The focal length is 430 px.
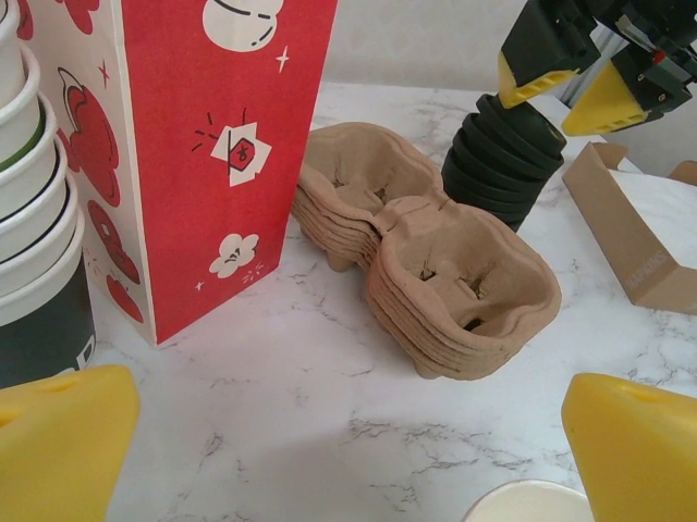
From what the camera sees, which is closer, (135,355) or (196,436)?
(196,436)

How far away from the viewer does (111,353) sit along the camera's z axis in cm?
26.2

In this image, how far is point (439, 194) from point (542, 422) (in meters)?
0.18

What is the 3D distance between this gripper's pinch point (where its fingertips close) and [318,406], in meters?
0.19

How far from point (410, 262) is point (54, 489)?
23.9 centimetres

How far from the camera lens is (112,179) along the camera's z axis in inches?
7.53

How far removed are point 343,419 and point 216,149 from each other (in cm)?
17.8

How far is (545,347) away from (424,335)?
0.16 meters

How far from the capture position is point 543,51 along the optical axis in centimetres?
27.7

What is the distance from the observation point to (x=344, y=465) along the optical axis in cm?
25.1

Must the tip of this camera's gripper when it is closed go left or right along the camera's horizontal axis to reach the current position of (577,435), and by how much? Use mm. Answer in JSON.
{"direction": "right", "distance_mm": 48}

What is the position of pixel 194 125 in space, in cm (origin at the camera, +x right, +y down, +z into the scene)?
(-6.7, -5.8, 18.5)

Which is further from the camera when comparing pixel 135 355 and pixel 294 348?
pixel 294 348

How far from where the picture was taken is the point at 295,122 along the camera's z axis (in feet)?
0.78

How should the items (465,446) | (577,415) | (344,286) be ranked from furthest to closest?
(344,286) → (465,446) → (577,415)

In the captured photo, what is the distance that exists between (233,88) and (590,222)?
44.2cm

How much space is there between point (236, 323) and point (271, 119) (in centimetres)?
14.5

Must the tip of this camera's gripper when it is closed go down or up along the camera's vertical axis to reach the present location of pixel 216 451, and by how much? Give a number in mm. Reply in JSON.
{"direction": "down", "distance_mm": 79}

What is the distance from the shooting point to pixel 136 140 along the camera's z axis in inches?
6.53

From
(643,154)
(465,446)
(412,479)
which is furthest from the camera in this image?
(643,154)

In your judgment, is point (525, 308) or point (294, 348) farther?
point (294, 348)

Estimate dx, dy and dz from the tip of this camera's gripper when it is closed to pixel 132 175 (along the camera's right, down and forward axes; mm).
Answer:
(-89, -64, 79)

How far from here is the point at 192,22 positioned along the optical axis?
15.5 centimetres

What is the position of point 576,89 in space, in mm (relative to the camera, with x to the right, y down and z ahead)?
(410, -303, 755)

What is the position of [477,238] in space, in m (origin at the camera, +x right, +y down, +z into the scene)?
(0.093, -0.015, 0.304)

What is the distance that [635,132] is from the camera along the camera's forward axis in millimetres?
694

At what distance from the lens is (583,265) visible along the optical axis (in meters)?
0.43
